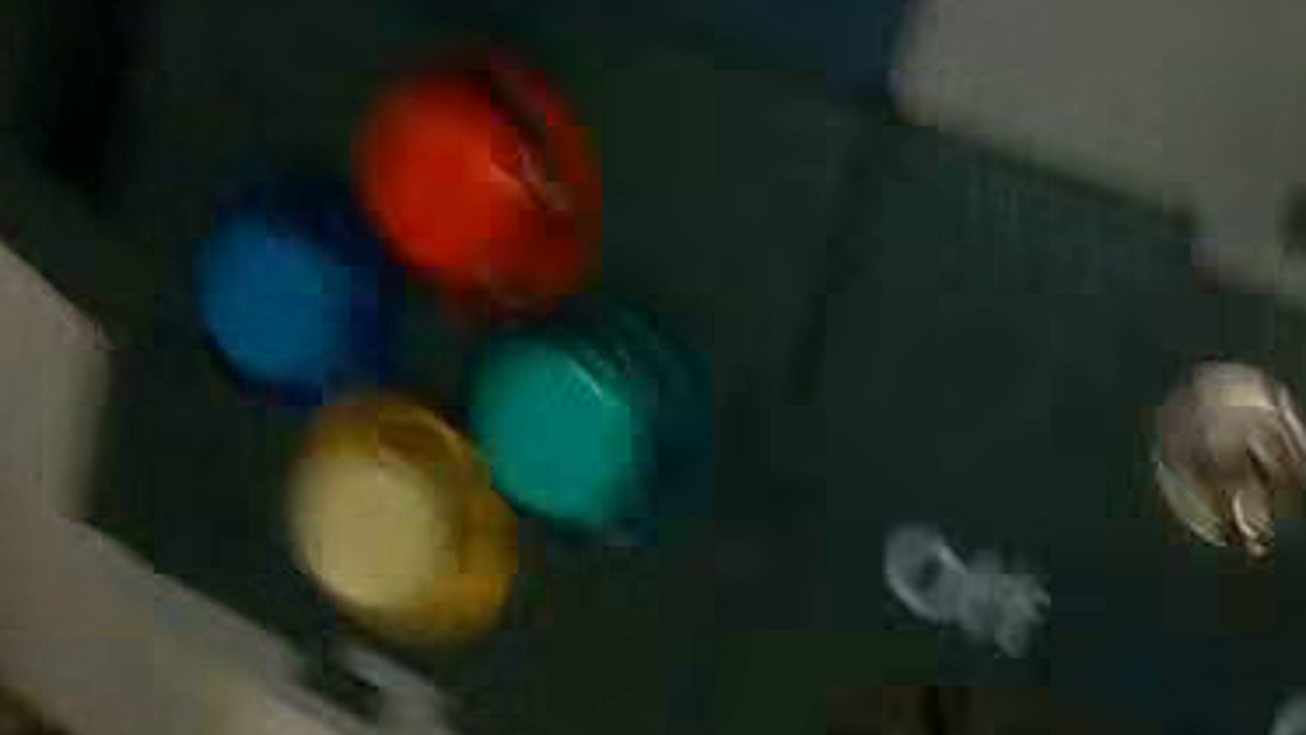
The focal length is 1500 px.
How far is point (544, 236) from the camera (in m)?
0.185
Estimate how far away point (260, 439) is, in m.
0.213
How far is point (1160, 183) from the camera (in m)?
0.160
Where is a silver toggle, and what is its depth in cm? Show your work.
Location: (1227, 456)
Edges: (1183, 526), (1282, 382)
Apparent span = sqrt((1282 - 1183)**2 + (526 - 382)**2) = 175 px
True span ~ 1.9 cm
Distance = focal length * true span / apparent span = 1500 * 1.9 / 175 = 16.3 cm
